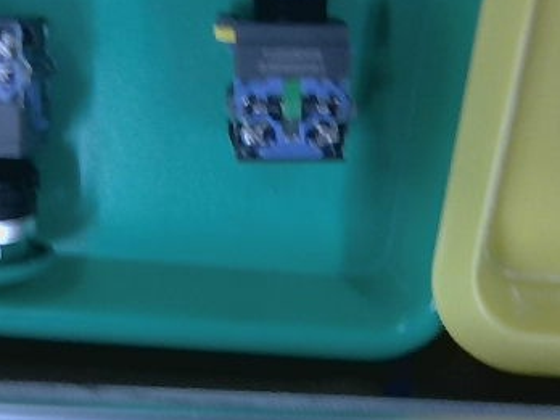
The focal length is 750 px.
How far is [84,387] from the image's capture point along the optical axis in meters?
0.22

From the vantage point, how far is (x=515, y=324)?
239 millimetres

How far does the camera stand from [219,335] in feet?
0.78

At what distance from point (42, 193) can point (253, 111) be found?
8.3 centimetres

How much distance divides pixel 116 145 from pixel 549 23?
0.14 meters

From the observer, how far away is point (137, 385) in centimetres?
23.3

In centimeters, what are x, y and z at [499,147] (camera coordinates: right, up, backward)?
(6.5, 1.9, -22.1)

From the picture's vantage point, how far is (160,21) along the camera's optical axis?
0.23 m

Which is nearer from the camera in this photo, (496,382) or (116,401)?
(116,401)

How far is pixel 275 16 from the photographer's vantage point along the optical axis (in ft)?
0.69

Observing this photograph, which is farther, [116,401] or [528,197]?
[528,197]

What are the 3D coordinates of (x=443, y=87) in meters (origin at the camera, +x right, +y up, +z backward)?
(0.050, 0.037, -0.228)

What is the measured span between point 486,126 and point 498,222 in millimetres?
49

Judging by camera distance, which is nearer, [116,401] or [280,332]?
[116,401]

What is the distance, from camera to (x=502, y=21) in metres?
0.21

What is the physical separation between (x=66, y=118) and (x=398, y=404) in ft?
0.45

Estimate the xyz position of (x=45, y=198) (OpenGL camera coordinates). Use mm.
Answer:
(-78, 4, -250)

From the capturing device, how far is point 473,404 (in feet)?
0.74

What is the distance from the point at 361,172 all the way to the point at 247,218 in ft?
0.14

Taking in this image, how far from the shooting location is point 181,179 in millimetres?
249

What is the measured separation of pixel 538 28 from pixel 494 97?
38 mm
